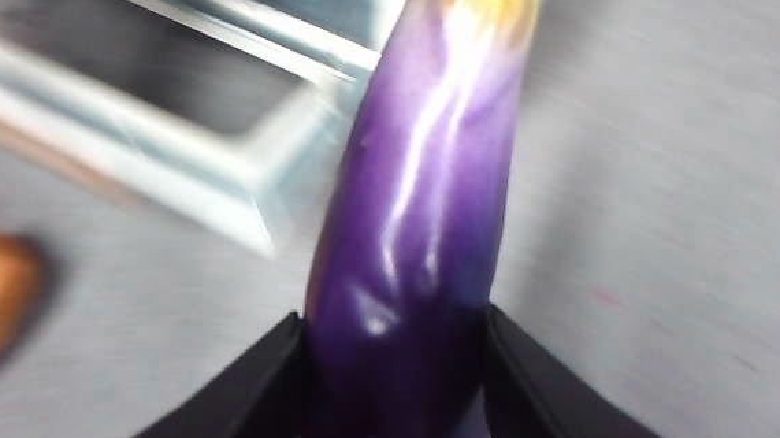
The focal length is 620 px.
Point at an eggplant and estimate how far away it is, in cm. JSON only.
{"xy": [412, 251], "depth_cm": 9.8}
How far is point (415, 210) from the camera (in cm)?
9.9
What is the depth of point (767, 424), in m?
0.37
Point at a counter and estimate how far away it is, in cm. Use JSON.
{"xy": [665, 196], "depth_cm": 43.2}
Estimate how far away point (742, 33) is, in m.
0.51
